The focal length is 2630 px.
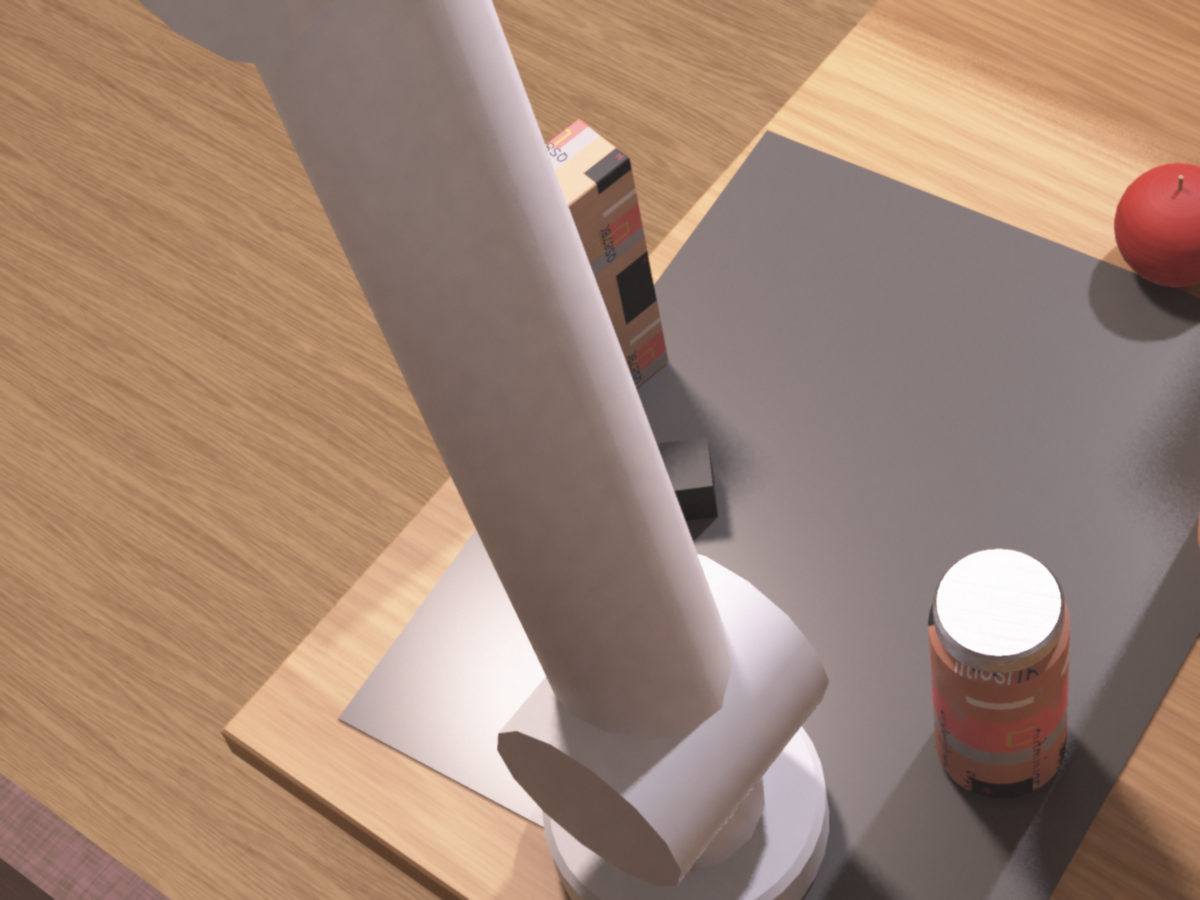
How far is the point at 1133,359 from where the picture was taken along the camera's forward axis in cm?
144.2

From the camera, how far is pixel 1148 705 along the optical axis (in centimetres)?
132.5

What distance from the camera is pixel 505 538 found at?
106.0cm

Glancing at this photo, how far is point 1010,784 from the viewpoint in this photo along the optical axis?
1.289 metres

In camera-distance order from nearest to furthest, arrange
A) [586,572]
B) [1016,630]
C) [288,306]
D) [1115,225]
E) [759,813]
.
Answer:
1. [586,572]
2. [1016,630]
3. [759,813]
4. [1115,225]
5. [288,306]

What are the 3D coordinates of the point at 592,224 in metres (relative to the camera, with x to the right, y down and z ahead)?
(-0.004, -0.116, 1.347)

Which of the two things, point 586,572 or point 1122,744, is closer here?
point 586,572

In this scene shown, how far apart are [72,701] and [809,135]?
1022 mm

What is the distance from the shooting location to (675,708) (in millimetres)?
1153

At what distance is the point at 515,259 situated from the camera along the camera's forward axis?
0.937 metres

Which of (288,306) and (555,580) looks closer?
(555,580)

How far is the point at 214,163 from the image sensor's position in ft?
8.599

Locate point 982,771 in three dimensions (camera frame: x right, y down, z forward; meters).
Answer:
(0.187, 0.157, 1.281)

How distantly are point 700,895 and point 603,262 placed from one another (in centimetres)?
33.6

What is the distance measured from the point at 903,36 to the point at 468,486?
0.660 m

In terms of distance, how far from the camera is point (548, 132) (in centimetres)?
258.5

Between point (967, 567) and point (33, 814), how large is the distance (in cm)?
55.1
